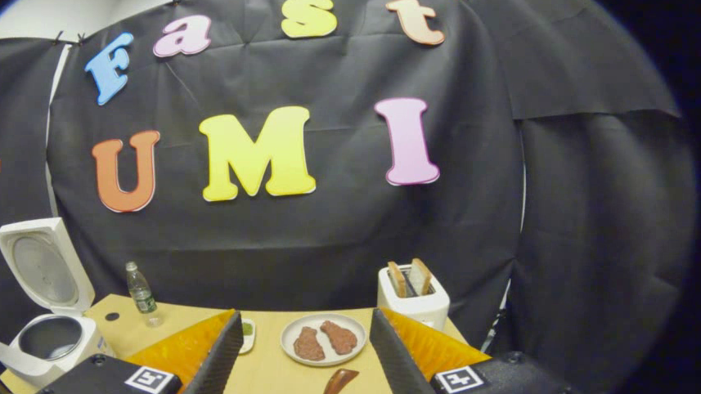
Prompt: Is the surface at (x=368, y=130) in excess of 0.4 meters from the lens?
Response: yes

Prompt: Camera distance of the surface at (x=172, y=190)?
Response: around 0.704 meters

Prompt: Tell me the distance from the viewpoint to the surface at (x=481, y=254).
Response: around 0.847 meters

